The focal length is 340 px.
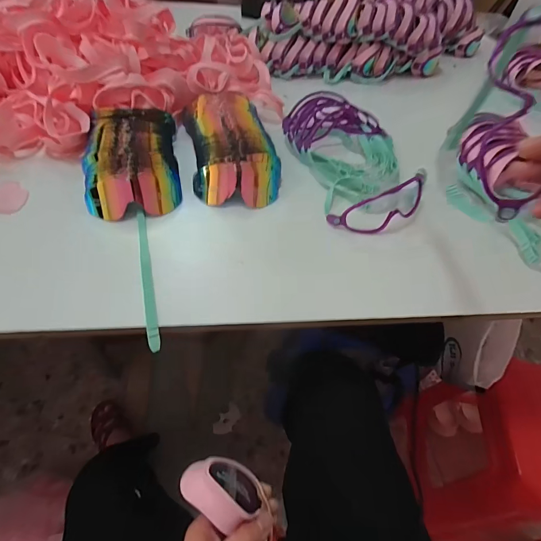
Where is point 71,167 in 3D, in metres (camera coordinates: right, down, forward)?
(-0.335, -0.173, 0.574)

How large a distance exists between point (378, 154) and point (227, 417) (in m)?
0.858

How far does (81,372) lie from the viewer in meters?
1.119

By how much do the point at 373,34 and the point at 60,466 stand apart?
1.363m

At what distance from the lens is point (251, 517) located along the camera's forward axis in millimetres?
308

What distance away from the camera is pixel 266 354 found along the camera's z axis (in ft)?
3.855

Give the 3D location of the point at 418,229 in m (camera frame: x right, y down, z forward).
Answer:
(0.210, -0.058, 0.482)

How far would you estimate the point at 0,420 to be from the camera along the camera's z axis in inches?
39.27

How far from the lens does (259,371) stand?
1.150 metres

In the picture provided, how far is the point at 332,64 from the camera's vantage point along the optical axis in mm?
814

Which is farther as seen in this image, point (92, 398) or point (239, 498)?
point (92, 398)

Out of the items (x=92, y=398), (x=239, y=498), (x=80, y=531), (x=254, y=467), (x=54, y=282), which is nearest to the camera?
(x=239, y=498)

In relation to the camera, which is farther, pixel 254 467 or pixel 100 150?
pixel 254 467

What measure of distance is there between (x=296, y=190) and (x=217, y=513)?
430mm

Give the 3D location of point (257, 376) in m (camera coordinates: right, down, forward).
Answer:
(-0.043, 0.355, 1.140)

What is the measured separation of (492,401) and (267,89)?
76.1 centimetres

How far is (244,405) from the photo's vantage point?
3.545ft

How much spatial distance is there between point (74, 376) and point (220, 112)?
0.955 metres

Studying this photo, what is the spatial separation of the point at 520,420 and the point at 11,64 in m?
1.120

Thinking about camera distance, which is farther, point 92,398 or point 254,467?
point 92,398

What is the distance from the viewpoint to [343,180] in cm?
54.9

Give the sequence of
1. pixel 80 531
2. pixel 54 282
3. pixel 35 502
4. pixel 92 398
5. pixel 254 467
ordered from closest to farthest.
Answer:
pixel 80 531 → pixel 54 282 → pixel 35 502 → pixel 254 467 → pixel 92 398

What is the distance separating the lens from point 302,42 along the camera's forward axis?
0.800 metres
